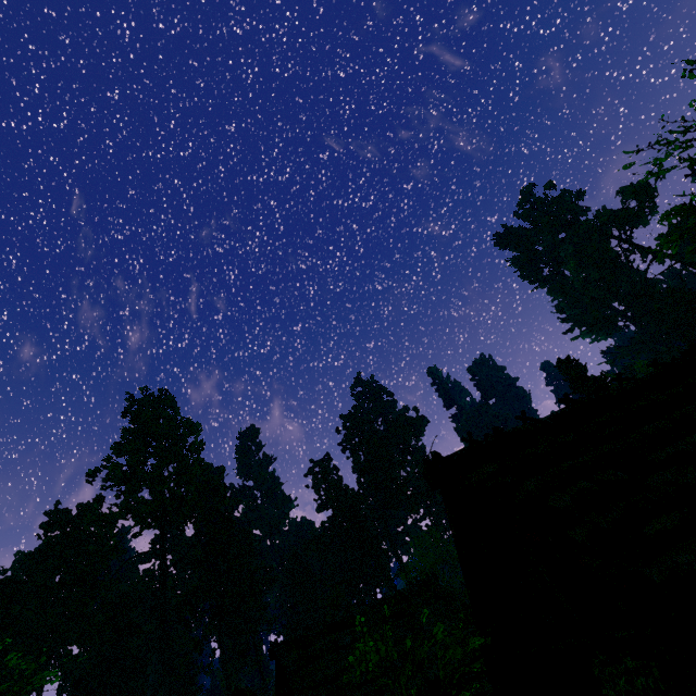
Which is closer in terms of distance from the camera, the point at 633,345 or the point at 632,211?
the point at 632,211

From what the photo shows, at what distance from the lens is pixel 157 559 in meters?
66.0

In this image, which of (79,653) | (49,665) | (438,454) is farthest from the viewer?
(79,653)

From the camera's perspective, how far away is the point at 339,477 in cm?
6906

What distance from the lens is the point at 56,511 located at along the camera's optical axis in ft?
173

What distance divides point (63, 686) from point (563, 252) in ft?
421

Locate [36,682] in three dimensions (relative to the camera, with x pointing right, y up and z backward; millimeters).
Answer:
(-15976, -17147, -17844)

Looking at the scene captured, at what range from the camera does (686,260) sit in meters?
56.3

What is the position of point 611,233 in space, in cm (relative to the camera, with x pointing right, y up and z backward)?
(5234, 2277, -6906)

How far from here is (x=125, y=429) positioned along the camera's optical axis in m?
54.2

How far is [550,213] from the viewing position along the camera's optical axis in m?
78.6

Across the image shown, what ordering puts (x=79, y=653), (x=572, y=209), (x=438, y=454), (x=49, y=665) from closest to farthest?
(x=438, y=454), (x=49, y=665), (x=79, y=653), (x=572, y=209)

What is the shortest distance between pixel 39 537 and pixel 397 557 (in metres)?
53.8

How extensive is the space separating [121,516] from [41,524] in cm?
1576

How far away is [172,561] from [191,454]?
1544cm

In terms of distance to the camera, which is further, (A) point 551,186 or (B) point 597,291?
(A) point 551,186

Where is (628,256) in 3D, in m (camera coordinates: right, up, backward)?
(56.88, 18.67, -70.69)

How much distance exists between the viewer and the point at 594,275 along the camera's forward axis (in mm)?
68938

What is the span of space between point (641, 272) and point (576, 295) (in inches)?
529

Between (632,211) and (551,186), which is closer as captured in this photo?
(632,211)

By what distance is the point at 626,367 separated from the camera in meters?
71.0

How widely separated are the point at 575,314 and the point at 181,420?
3245 inches

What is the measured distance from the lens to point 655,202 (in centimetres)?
6091
